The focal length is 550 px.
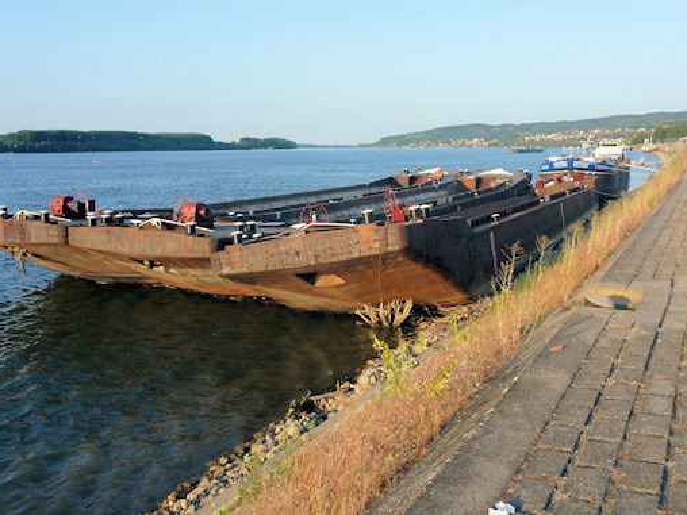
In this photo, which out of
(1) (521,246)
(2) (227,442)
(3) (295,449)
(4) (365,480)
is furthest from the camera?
(1) (521,246)

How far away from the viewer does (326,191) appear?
75.2 ft

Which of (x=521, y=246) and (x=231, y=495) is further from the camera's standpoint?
(x=521, y=246)

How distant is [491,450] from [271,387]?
648 centimetres

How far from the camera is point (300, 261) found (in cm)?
1115

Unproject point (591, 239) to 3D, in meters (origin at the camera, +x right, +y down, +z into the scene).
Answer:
(5.38, -0.38, 11.89)

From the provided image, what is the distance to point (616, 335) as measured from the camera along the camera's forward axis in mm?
6406

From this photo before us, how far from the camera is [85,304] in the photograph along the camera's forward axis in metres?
15.7

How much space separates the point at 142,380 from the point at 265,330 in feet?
10.5

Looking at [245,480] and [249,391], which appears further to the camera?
[249,391]

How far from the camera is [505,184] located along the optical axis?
25.5m

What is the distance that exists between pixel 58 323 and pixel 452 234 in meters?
10.2

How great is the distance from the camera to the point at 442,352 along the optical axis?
6415 mm

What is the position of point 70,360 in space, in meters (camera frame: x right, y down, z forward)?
(-5.78, 2.18, 11.68)

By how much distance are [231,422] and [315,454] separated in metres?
4.61

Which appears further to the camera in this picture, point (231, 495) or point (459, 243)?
point (459, 243)

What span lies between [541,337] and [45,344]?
11098 millimetres

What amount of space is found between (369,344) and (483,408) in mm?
6859

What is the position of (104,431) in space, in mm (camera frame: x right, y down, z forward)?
(-3747, 2738, 8634)

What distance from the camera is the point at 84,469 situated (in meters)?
7.63

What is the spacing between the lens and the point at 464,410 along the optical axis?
17.1 feet

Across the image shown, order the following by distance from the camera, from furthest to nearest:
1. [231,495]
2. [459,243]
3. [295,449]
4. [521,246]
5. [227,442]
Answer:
[521,246] → [459,243] → [227,442] → [231,495] → [295,449]

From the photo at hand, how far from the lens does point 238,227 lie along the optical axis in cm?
1241
